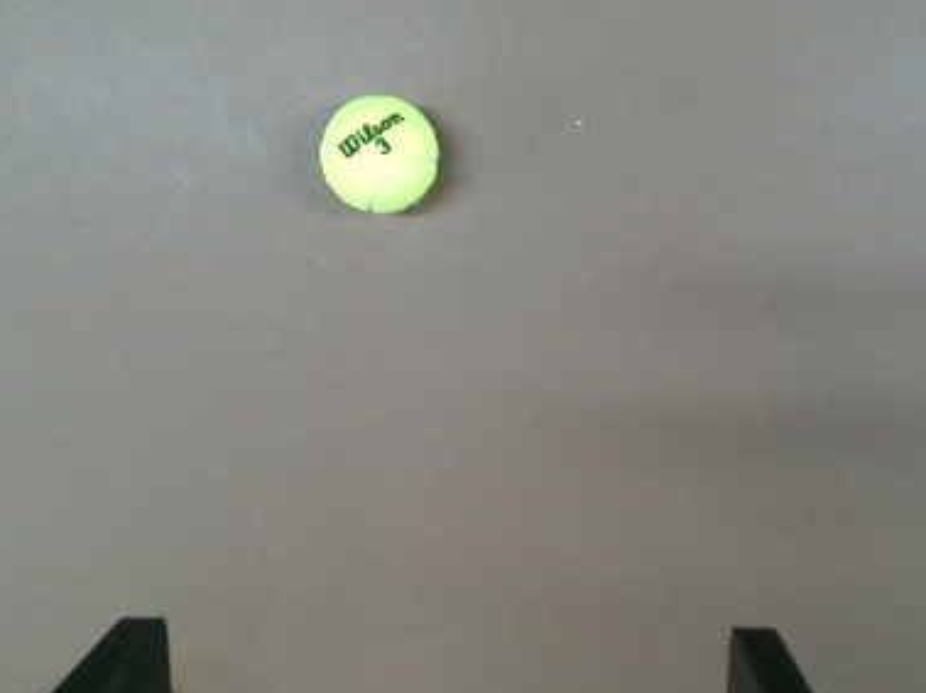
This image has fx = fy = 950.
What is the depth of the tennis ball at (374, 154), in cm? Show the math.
Actual size ≈ 6.7 cm
Endpoints: (319, 154), (437, 154)
Size in the image = 437 − 319 = 118 px
Distance from the camera = focal length × actual size / size in the image = 950 × 6.7 / 118 = 53.9 cm
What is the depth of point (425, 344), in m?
0.612
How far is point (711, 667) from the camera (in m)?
0.647
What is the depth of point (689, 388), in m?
0.617
